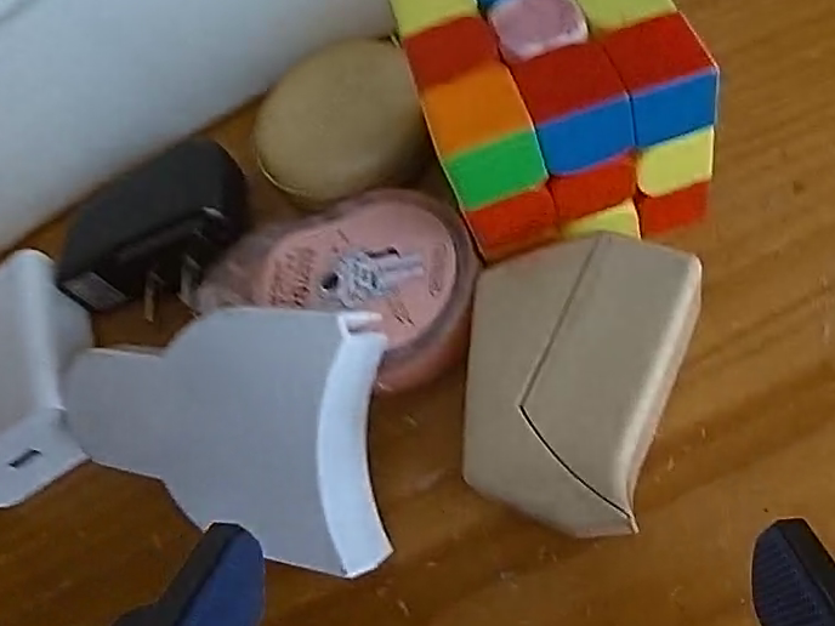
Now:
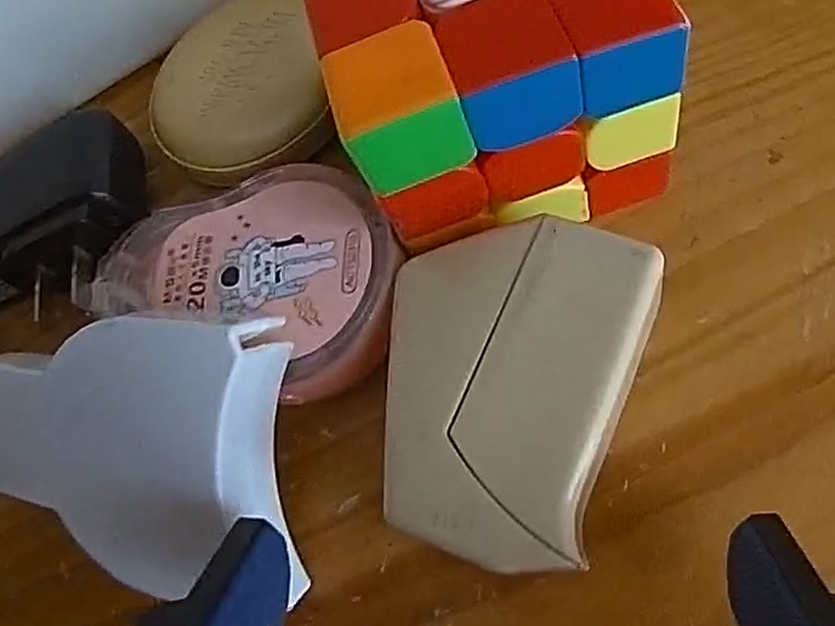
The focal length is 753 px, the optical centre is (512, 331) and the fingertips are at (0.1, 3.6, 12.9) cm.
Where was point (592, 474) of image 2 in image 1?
[641, 444]
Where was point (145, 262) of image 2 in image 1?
[250, 271]
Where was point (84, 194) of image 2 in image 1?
[195, 211]
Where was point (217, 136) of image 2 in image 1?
[317, 165]
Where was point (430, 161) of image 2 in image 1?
[509, 181]
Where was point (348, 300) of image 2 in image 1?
[436, 302]
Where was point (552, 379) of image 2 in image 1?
[607, 362]
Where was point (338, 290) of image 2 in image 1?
[427, 294]
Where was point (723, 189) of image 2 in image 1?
[754, 215]
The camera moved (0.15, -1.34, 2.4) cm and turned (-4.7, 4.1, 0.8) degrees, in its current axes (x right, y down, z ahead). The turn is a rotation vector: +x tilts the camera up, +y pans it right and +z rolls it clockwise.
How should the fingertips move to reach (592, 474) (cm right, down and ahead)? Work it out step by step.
In image 1: (641, 444)
Lens distortion: small
Corrected for the turn = (641, 444) rotated by (4.7, -4.1, -0.8) degrees = (586, 379)
Shift in y = 379 - 474 = -95 px
Pixels from centre = 379 - 331 = 48 px
Depth = (focal length × move down - pixels from centre × move ahead) / shift = (753 × (-1.34) - 48 × 2.4) / (-95) = (-1009.02 - 115.2) / (-95) = -1124.22 / (-95) = 11.8 cm
Right of the camera = (x - centre x) × depth / focal length = (592 - 512) × 11.8 / 753 = 1.3 cm
Down from the camera = (y - centre y) × depth / focal length = (474 - 331) × 11.8 / 753 = 2.2 cm
Offset = (right, down, depth) - fingertips = (1.3, 2.2, 11.8) - (0.1, 3.6, 12.9) = (1.2, -1.4, -1.1) cm
If I closed now, would that point be between the fingertips? maybe
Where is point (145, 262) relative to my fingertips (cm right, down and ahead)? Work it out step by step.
In image 1: (250, 271)
Lens distortion: significant, but it mostly cancels in the depth
Corrected for the turn = (250, 271) rotated by (4.7, -4.1, -0.8) degrees = (184, 210)
Shift in y = 210 - 262 = -52 px
Pixels from centre = 210 - 331 = -121 px
Depth = (focal length × move down - pixels from centre × move ahead) / shift = (753 × (-1.34) - (-121) × 2.4) / (-52) = (-1009.02 - (-290.4)) / (-52) = -718.62 / (-52) = 13.8 cm
Right of the camera ≈ -7.4 cm
Down from the camera ≈ -1.4 cm
Offset = (right, down, depth) - fingertips = (-7.4, -1.4, 13.8) - (0.1, 3.6, 12.9) = (-7.5, -5.0, 0.9) cm
If I closed now, would that point be between the fingertips? no
